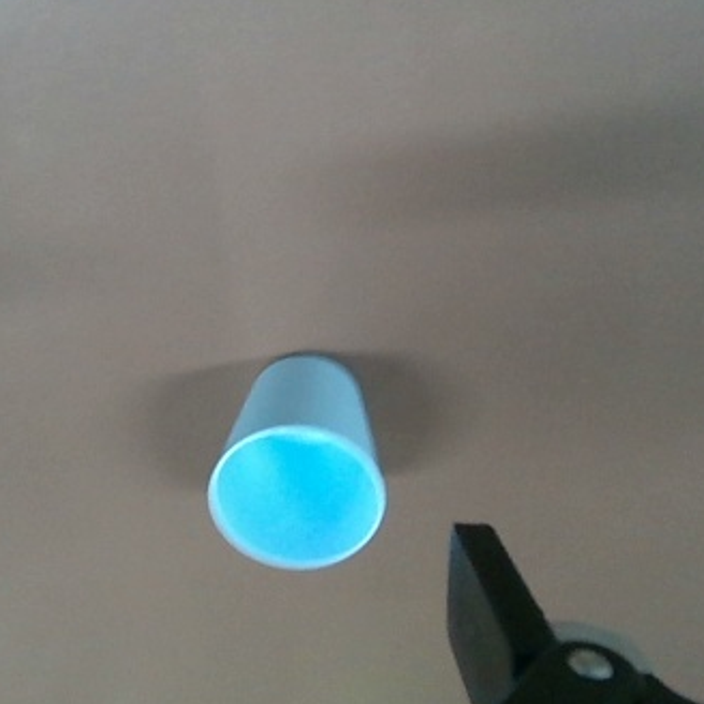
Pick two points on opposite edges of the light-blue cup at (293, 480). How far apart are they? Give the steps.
Real size ≈ 9.6 cm
Edges: (266, 368), (314, 567)
Size in pixels = sqrt((314 - 266)^2 + (567 - 368)^2) = 205 px
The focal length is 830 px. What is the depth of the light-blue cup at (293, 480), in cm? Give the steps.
Depth = focal length * real size / size in pixels = 830 * 9.6 / 205 = 38.9 cm
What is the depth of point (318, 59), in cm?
37.6
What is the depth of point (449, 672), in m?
0.52
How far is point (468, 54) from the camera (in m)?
0.37
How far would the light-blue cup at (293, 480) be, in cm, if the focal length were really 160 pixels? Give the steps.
Depth = focal length * real size / size in pixels = 160 * 9.6 / 205 = 7.5 cm
